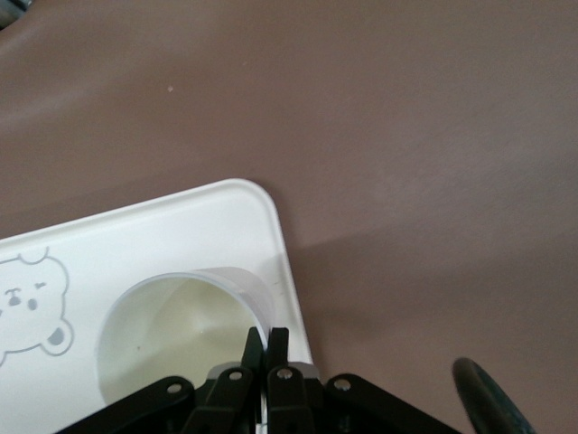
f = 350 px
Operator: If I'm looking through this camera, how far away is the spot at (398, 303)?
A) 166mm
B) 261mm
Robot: B
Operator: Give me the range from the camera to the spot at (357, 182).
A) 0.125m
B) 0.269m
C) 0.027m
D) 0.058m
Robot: B
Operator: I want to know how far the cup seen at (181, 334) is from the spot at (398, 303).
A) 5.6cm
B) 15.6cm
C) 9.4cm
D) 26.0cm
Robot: B
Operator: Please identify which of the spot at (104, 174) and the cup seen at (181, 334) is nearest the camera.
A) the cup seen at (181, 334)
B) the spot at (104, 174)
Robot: A
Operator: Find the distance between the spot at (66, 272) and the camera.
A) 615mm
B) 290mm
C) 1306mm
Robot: B
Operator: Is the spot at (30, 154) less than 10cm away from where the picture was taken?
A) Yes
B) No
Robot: B
